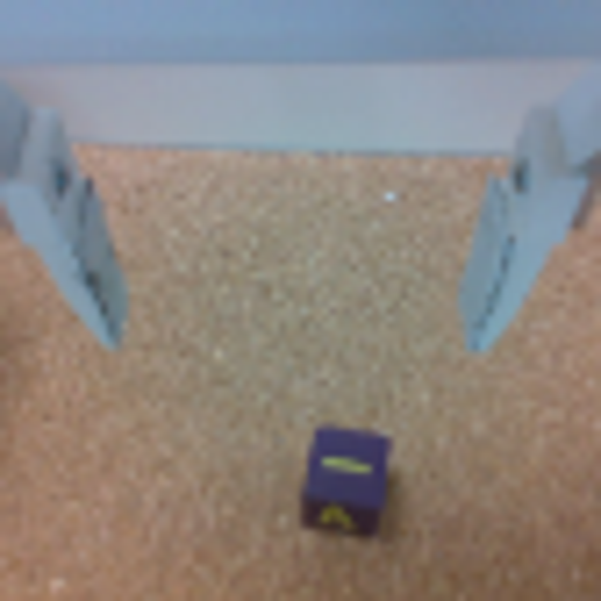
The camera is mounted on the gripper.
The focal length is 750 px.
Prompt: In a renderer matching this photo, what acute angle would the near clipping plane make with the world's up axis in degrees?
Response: 54

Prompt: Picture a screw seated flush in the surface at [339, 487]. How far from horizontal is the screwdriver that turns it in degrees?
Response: 89

